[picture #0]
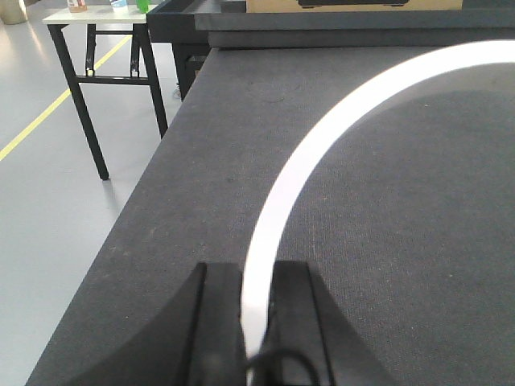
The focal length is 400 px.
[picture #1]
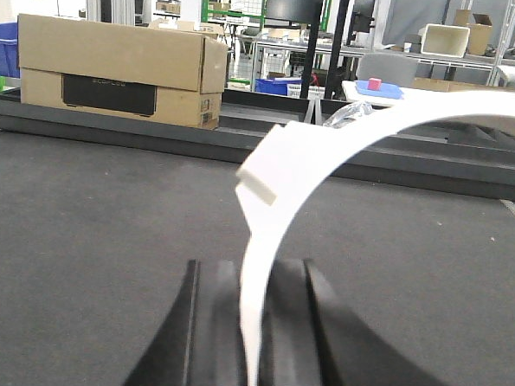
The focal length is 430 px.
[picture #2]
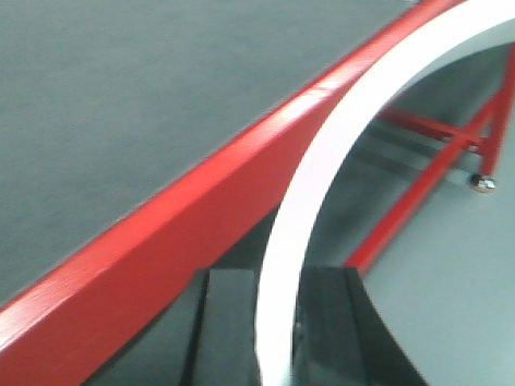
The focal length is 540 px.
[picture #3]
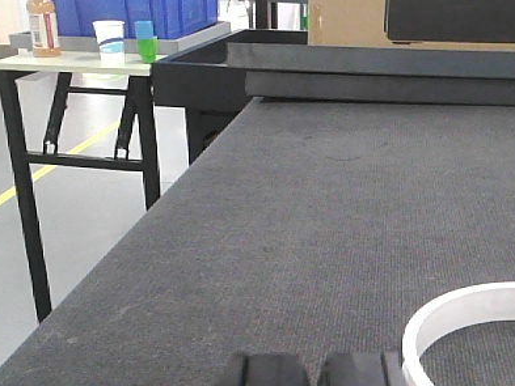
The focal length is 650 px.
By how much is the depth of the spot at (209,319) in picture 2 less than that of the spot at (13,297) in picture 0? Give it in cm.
127.8
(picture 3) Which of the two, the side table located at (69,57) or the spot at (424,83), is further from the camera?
side table located at (69,57)
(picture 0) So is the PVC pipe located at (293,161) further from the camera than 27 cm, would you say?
No
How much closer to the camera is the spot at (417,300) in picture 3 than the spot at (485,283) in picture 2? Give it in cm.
149.5
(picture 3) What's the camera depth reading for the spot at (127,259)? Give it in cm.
50.7
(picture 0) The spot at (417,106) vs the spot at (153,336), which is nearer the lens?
spot at (153,336)
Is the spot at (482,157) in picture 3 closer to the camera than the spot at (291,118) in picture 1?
Yes
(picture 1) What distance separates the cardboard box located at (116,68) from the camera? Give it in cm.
100.5
